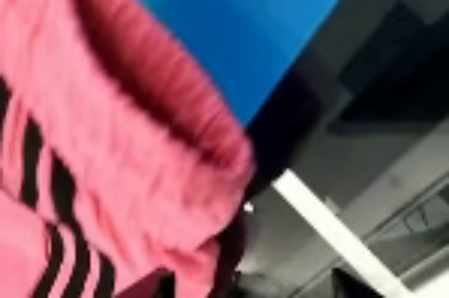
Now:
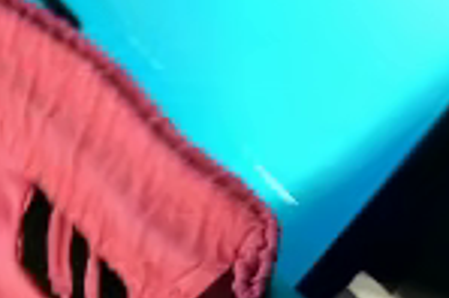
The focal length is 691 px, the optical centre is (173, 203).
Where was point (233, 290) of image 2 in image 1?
on the gripper
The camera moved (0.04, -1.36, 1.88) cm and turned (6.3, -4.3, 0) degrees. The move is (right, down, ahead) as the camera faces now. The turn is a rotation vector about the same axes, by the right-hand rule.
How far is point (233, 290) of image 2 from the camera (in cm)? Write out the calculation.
Same point in image 1: it moves with the camera, so can't triangulate
Depth ≈ 15.0 cm
